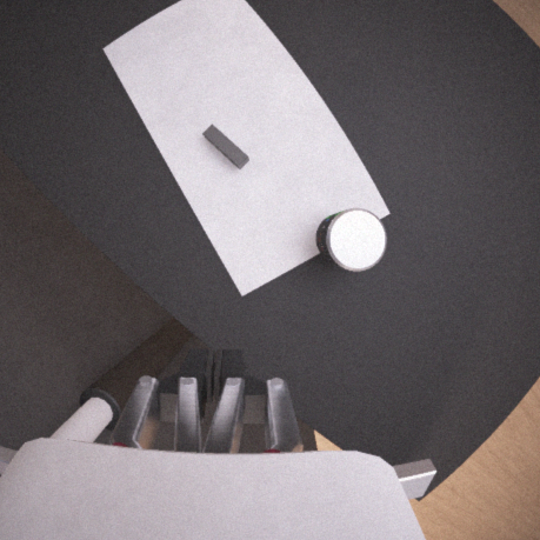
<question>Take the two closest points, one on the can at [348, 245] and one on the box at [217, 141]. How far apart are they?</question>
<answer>14 cm.</answer>
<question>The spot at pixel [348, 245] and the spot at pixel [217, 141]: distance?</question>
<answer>24 cm.</answer>
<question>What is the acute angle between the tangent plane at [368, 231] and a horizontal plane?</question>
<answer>0°.</answer>
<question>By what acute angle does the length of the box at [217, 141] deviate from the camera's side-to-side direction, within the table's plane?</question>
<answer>45°.</answer>
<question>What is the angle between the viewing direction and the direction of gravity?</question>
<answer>6°.</answer>
